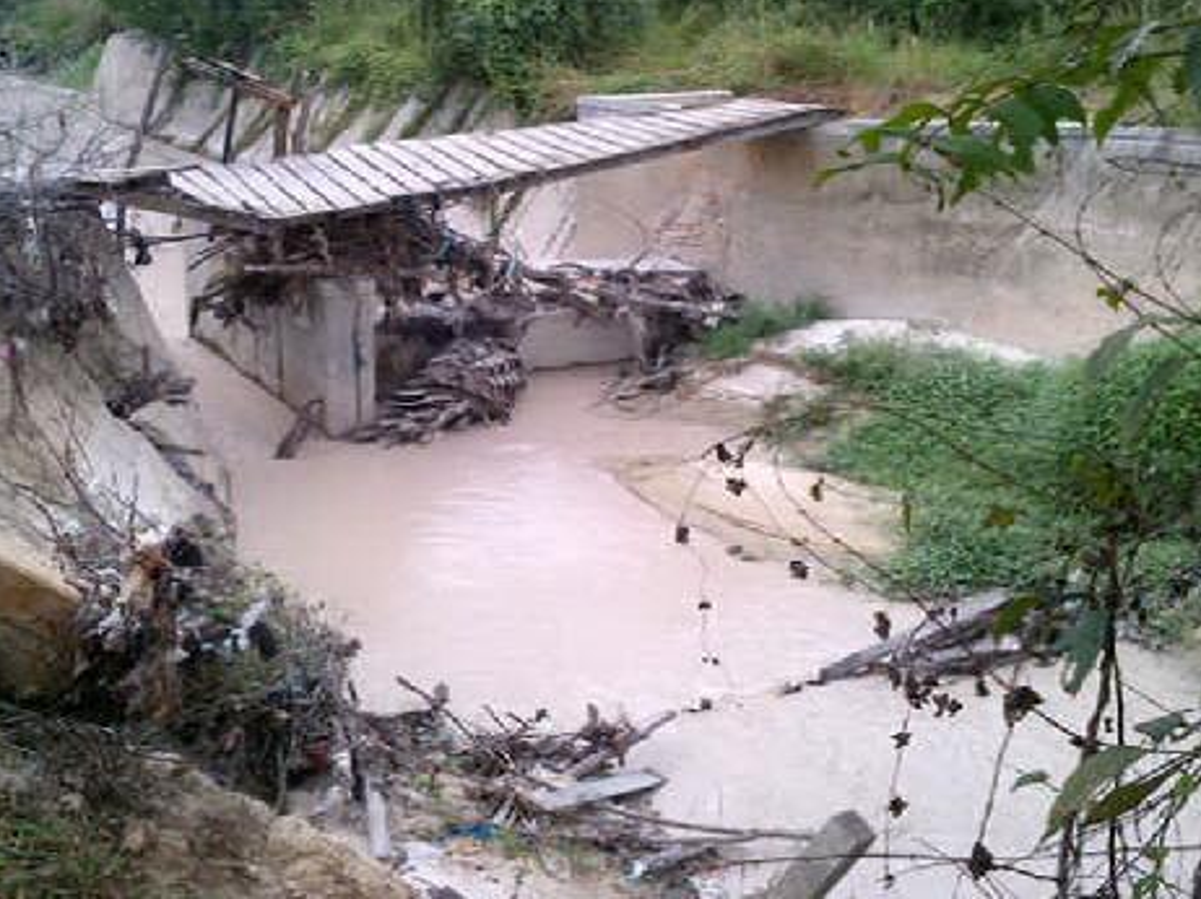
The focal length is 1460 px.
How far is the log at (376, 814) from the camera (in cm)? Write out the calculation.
Opposite edges: (368, 779), (376, 858)
Real size ≈ 29.3 cm
Size in the image = √((376 − 368)² + (858 − 779)²) = 79 px
Distance = focal length × real size / size in the image = 1460 × 29.3 / 79 = 541.5 cm
